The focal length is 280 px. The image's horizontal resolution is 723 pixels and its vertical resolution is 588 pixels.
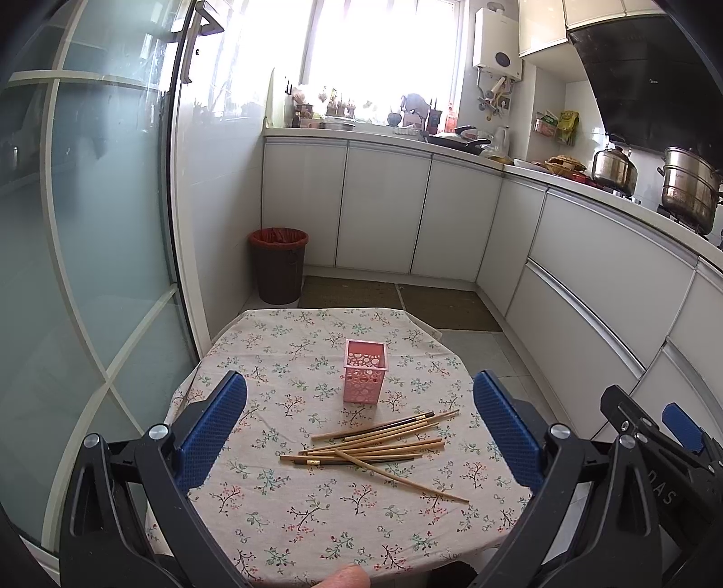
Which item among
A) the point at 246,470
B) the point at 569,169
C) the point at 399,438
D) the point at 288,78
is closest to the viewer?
the point at 246,470

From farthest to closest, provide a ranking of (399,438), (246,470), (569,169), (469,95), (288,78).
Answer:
(469,95) → (288,78) → (569,169) → (399,438) → (246,470)

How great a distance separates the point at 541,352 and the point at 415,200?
89.5 cm

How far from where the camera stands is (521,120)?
1323 millimetres

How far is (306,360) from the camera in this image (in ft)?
1.993

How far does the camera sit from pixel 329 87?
1.433 metres

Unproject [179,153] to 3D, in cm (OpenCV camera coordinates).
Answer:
(-31.0, -24.4, 35.2)

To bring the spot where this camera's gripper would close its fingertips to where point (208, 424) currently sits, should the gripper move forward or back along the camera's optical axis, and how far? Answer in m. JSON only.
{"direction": "back", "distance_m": 0.053}

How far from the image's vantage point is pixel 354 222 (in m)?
1.335

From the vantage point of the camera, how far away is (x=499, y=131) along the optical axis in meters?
1.440

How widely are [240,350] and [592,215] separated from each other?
3.668 feet

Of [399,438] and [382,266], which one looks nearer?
[399,438]

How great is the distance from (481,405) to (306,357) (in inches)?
21.54

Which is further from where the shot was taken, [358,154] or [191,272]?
[358,154]

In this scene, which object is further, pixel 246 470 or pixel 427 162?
pixel 427 162

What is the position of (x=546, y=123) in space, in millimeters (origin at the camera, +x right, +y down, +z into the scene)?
(1114, -1042, 1149)

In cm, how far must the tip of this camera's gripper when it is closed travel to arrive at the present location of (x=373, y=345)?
40.0

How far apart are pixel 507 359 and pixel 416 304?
52.9 cm

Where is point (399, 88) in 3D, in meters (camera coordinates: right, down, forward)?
(0.256, -1.415, 1.496)

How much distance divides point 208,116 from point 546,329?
1336mm

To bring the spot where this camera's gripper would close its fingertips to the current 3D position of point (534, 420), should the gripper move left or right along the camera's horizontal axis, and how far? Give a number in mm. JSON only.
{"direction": "right", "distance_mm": 58}

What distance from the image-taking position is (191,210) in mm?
627

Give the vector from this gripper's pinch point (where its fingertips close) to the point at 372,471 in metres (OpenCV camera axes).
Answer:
(0.018, 0.252, 0.263)

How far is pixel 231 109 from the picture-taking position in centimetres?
69.3

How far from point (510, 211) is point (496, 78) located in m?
1.085

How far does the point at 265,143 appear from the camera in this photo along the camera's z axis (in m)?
1.102

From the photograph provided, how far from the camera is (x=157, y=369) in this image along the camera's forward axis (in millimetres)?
377
